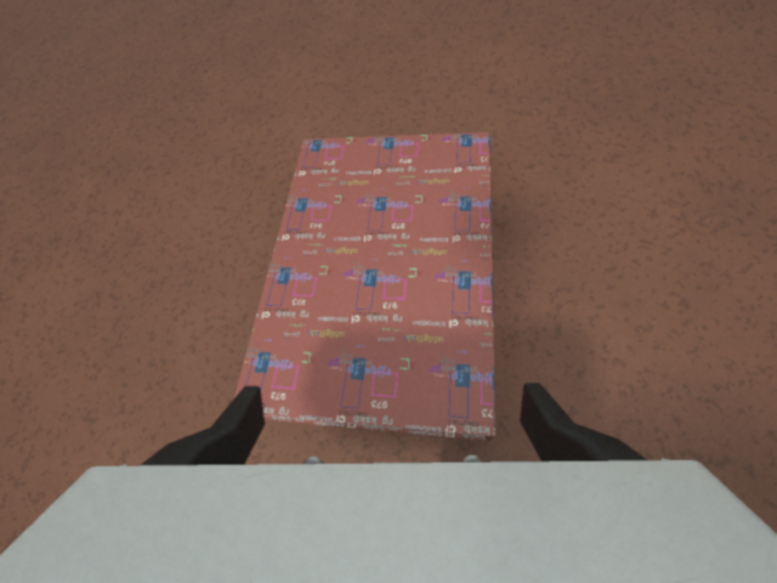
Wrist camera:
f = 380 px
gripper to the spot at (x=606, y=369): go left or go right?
right
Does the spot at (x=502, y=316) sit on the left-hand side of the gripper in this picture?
Nope
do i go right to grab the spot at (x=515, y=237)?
Yep
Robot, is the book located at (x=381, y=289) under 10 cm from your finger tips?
Yep
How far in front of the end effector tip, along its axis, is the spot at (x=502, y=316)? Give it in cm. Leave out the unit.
9.0
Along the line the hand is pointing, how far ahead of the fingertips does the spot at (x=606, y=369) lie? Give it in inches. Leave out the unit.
2.4
